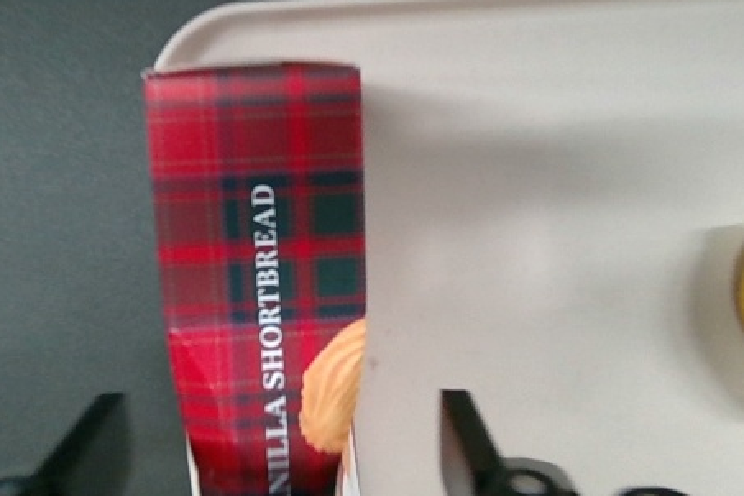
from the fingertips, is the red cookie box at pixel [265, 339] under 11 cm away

yep

